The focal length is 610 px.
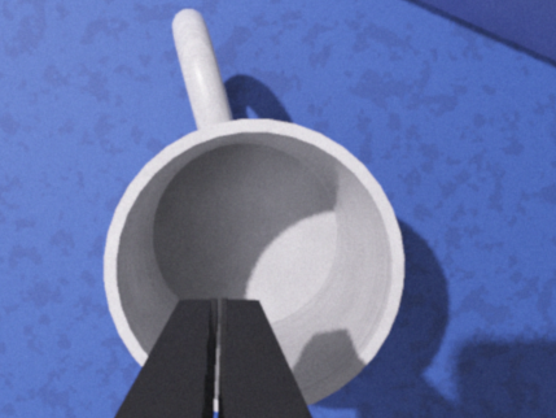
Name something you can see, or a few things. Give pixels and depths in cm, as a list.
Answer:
- mug (257,234): 23.4 cm

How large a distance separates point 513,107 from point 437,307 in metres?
0.082

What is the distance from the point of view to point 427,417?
24.9cm

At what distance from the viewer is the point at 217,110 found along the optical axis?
0.162m

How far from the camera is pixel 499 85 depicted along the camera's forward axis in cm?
24.2

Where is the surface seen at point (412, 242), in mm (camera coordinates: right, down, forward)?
(53, 13, 244)

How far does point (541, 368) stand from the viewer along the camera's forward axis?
0.826 feet

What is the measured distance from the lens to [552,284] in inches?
9.82

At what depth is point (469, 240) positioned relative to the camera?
0.245m

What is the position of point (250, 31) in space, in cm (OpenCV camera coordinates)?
(-1.0, -6.6, 23.3)

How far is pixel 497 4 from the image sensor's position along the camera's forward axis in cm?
21.5

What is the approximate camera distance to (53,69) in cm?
22.7
